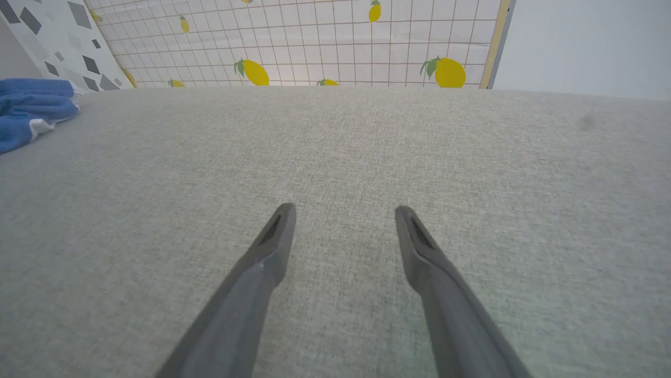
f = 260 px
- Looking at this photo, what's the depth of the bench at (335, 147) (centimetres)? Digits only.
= 17.5
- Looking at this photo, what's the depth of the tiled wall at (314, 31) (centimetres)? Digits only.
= 70.7
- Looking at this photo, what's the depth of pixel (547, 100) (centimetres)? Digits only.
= 20.8
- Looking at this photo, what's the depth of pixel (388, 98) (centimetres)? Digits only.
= 23.2
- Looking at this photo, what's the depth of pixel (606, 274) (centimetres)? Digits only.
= 9.3
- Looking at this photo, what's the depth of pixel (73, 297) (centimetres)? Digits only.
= 10.7
